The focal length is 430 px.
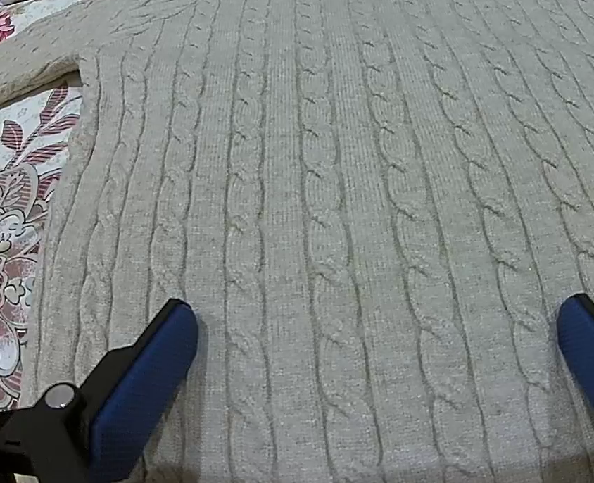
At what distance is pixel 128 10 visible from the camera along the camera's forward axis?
239mm

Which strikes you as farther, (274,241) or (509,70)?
(509,70)

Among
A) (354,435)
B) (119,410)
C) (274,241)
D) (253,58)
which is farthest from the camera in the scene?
(253,58)

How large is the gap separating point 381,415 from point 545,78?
0.509 feet

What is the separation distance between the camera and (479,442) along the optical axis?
0.09m

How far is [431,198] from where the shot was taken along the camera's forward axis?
0.441ft

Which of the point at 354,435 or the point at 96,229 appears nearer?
the point at 354,435

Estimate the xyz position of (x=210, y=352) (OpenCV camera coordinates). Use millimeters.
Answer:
(-25, 32, 119)

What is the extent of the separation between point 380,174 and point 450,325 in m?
0.06

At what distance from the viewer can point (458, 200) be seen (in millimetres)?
132

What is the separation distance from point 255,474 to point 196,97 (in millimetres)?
149

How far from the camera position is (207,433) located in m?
0.11

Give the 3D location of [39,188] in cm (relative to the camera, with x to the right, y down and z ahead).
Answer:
(-11.3, -1.9, 16.3)

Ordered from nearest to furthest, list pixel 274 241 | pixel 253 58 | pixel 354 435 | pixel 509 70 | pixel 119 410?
pixel 119 410, pixel 354 435, pixel 274 241, pixel 509 70, pixel 253 58

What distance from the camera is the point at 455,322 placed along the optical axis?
0.11m

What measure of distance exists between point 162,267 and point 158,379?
45 mm

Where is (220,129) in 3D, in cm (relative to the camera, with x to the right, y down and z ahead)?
(-3.1, -4.3, 16.6)

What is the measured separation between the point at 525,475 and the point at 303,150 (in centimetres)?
12.6

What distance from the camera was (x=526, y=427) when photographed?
9.2 centimetres

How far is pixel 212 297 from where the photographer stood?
0.419ft

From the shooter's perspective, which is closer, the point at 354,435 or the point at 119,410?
the point at 119,410

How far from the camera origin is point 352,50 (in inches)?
7.31

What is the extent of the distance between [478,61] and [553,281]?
111mm
